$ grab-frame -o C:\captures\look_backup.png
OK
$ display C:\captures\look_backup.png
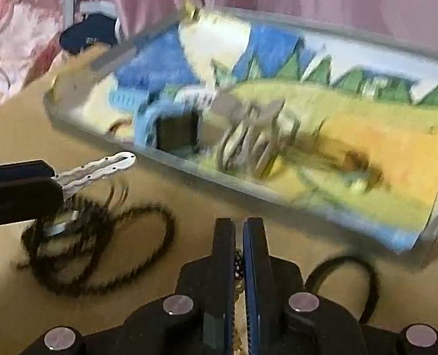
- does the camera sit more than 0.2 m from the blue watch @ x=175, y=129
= Yes
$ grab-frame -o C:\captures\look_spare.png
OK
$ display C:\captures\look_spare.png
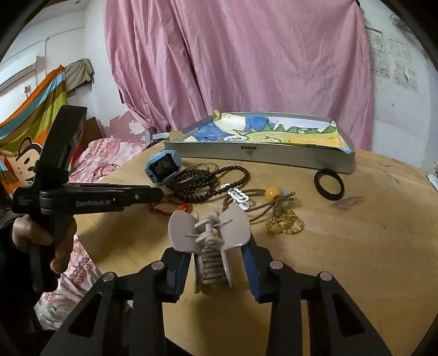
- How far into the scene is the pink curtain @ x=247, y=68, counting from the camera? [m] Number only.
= 0.712
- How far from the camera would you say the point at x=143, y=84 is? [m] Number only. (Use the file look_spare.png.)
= 0.977
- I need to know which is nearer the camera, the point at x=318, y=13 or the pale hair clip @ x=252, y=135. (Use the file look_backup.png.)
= pale hair clip @ x=252, y=135
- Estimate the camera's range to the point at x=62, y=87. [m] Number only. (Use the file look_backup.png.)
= 0.346
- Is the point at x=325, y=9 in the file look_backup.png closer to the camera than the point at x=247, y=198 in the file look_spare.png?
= No
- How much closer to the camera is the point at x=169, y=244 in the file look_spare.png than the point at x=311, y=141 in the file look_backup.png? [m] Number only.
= 0.144
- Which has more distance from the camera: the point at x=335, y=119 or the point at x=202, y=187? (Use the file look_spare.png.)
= point at x=335, y=119
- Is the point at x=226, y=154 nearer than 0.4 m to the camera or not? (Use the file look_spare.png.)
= Yes
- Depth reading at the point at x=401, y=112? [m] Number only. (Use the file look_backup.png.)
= 0.309
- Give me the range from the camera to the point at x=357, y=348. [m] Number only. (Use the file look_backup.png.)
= 0.066
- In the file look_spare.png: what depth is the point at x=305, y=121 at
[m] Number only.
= 0.376
